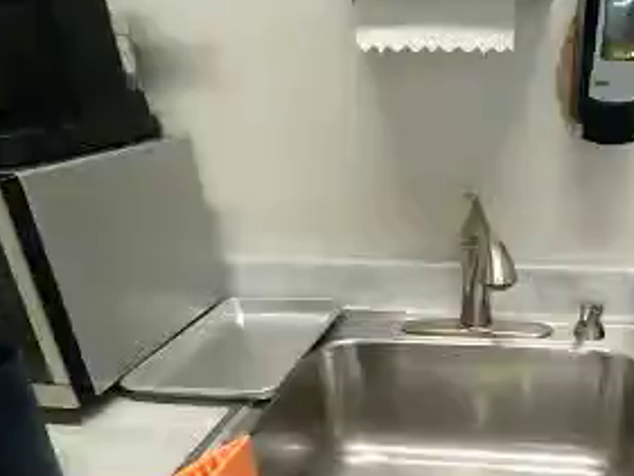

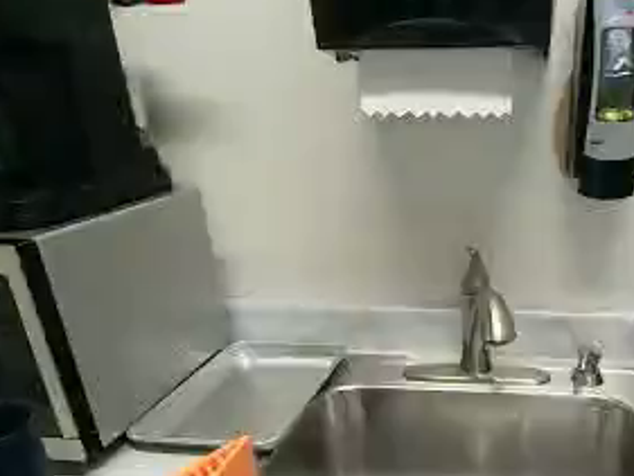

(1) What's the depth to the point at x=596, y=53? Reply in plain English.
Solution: The point at x=596, y=53 sits about 0.725 meters away.
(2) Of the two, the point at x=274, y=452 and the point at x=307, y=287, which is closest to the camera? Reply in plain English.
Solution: The nearer one is the point at x=274, y=452.
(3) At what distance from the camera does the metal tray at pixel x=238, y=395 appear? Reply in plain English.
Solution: I'd say 0.945 meters.
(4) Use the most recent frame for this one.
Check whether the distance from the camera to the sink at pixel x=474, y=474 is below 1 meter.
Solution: yes
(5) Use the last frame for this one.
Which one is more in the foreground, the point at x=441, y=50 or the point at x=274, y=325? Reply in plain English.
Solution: The nearer one is the point at x=441, y=50.
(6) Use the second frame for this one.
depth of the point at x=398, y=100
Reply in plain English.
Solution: Around 0.741 meters.
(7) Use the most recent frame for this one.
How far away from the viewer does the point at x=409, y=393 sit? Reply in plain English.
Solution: Estimated at 0.888 meters.
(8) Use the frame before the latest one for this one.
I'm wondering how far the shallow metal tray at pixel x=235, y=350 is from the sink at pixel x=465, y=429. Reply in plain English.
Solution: Just about 0.409 meters.
